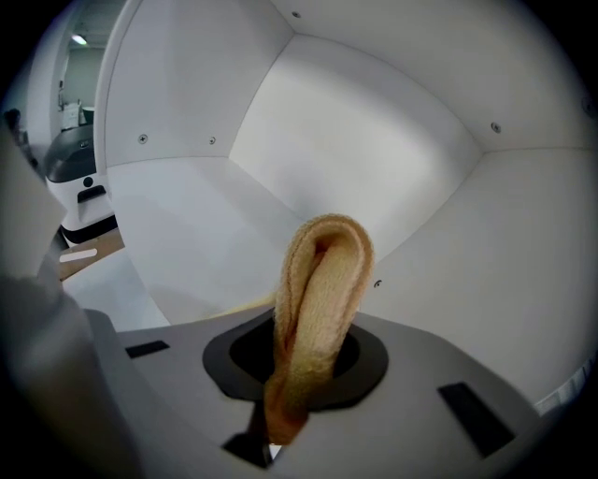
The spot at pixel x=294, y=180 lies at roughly 248 millimeters from the camera.
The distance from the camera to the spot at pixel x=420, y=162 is 152 millimeters.
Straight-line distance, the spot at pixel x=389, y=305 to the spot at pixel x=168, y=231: 256 millimeters.
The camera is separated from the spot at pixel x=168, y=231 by 120 millimeters.
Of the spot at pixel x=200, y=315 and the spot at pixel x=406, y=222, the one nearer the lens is the spot at pixel x=200, y=315.
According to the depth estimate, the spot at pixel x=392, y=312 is 123 millimeters from the camera.
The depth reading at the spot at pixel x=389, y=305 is 136 millimeters.
